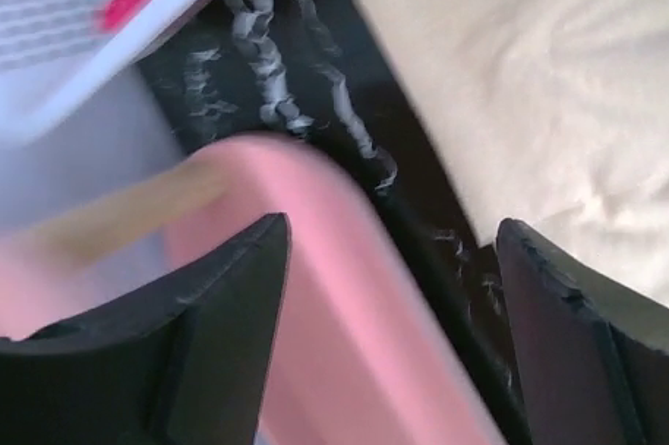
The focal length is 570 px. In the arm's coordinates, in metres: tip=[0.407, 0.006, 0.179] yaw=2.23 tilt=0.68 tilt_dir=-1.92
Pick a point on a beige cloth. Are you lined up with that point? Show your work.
Beige cloth: pixel (624, 44)
Spot straight below the gripper: (530, 101)
Gap right in the picture ≈ 0.044 m
Gap up in the picture ≈ 0.033 m
Picture right, in the arm's axes = (cos(yaw), sin(yaw)) = (cos(2.23), sin(2.23)) = (-0.612, 0.790)
Picture up, in the arm's axes = (-sin(yaw), cos(yaw)) = (-0.790, -0.612)
Move = gap right × picture right + gap up × picture up = 0.044 × (-0.612, 0.790) + 0.033 × (-0.790, -0.612) = (-0.053, 0.015) m
New position = tip + move = (0.407, 0.006) + (-0.053, 0.015) = (0.354, 0.021) m
Length of the move = √((-0.053)² + 0.015²) = 0.055 m
Lined up (within 0.02 m)? 0.055 ≥ 0.02, so no
